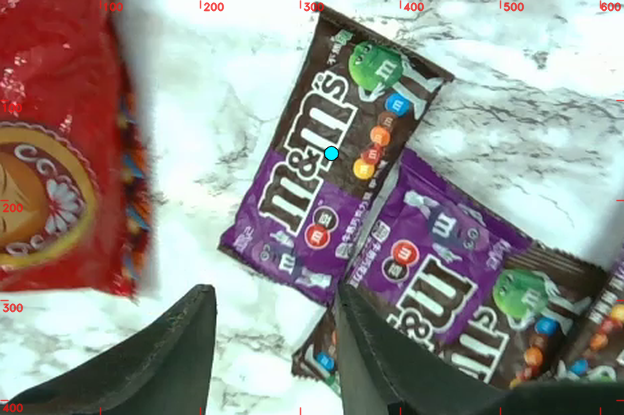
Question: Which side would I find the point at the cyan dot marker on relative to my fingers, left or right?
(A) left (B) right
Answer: B

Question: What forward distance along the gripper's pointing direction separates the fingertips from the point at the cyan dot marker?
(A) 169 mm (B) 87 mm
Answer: B

